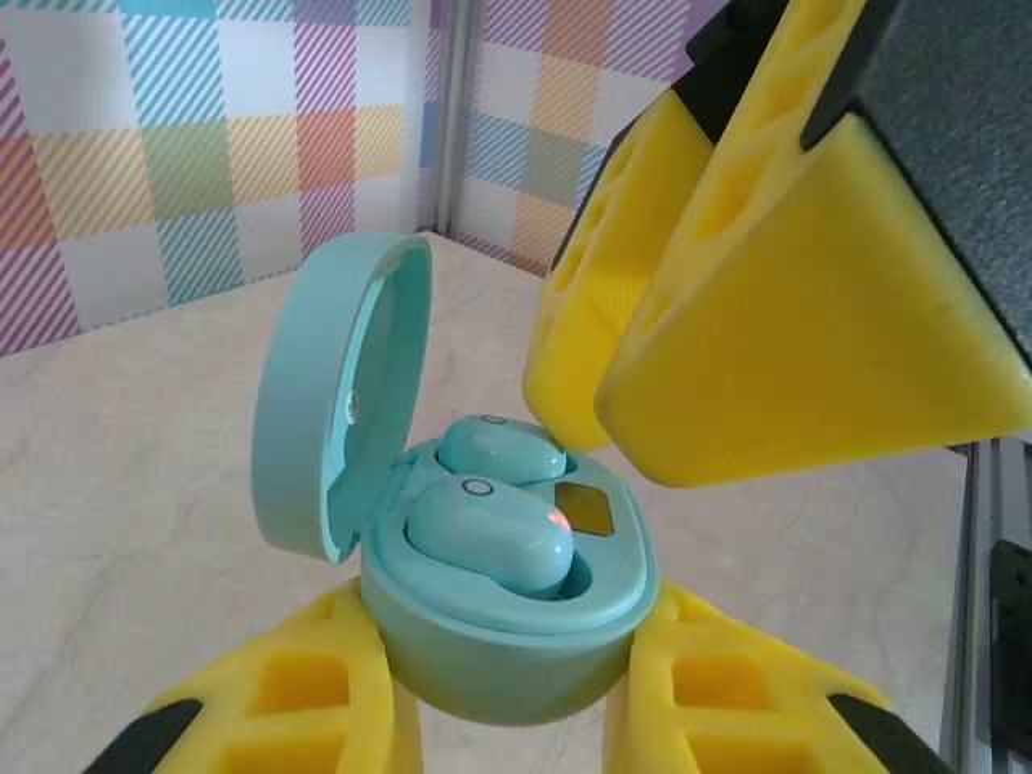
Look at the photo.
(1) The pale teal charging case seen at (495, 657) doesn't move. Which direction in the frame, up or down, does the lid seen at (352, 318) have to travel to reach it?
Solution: Down.
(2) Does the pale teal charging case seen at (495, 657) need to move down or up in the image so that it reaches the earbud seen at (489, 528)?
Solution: Up.
